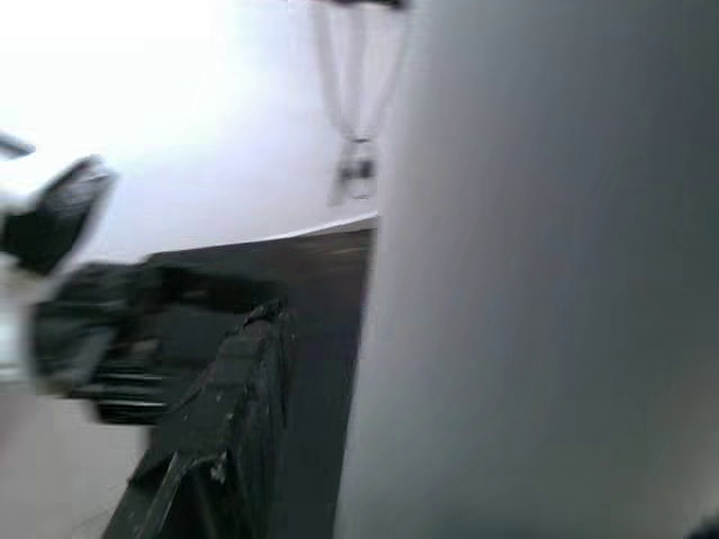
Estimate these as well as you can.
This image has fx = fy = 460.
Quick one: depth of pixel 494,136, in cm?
8.9 centimetres

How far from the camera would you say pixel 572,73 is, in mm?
85 millimetres

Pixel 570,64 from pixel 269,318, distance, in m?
0.078 metres

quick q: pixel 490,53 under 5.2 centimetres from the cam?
No

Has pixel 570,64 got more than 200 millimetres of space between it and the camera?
No

